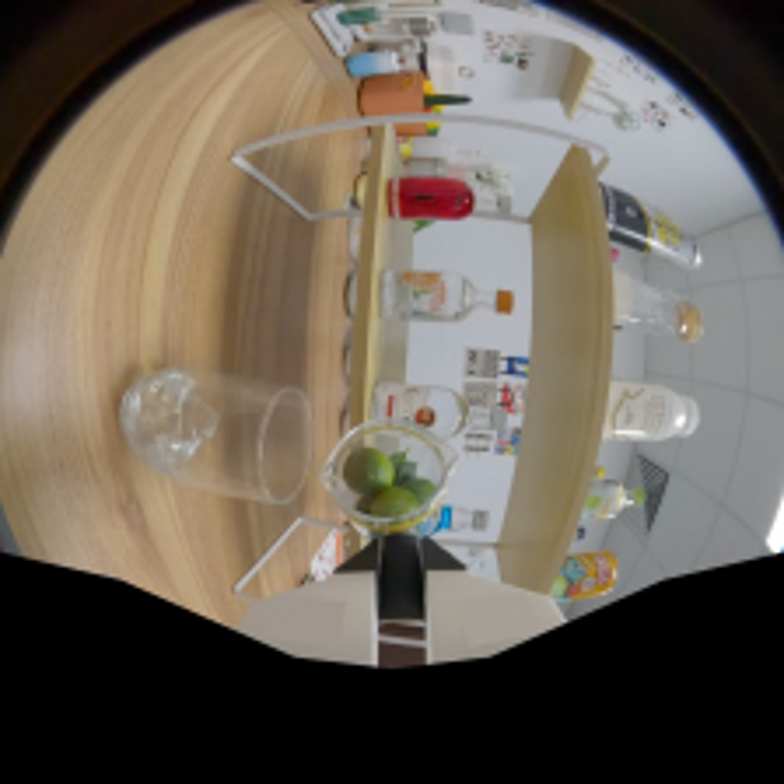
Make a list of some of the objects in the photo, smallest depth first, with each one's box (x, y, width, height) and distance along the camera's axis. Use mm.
clear drinking glass: [119, 368, 193, 136]; 121 mm
red bottle: [388, 178, 88, 42]; 201 mm
clear glass bottle: [581, 480, 63, 42]; 203 mm
clear glass bottle: [378, 270, 136, 52]; 203 mm
clear glass bottle: [371, 382, 98, 56]; 209 mm
white bottle: [413, 136, 77, 32]; 539 mm
clear glass bottle: [402, 158, 67, 24]; 551 mm

